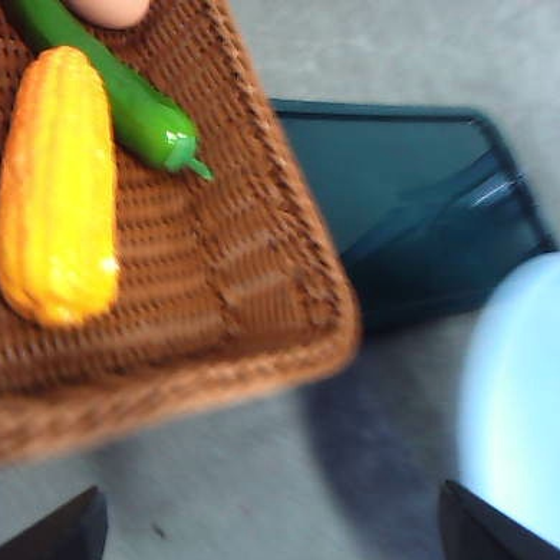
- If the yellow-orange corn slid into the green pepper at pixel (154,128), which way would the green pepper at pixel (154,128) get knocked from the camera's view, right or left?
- right
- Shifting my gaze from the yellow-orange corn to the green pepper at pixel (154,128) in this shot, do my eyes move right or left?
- right
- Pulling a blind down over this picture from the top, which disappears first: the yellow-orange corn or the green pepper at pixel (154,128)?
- the green pepper
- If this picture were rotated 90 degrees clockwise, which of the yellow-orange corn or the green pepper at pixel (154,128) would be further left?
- the yellow-orange corn
